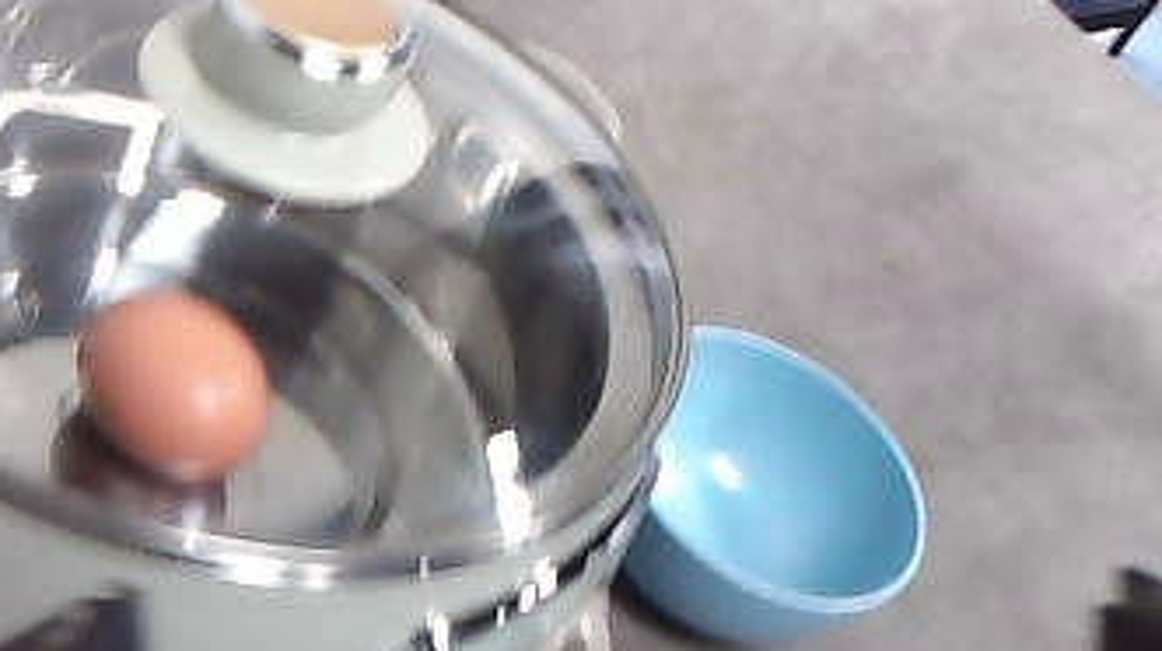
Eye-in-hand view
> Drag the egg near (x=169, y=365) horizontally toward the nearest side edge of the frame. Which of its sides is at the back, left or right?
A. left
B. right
B
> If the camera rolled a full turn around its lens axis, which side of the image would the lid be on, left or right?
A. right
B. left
B
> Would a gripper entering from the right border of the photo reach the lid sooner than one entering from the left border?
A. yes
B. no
B
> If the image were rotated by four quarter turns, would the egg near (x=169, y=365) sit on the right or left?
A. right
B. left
B
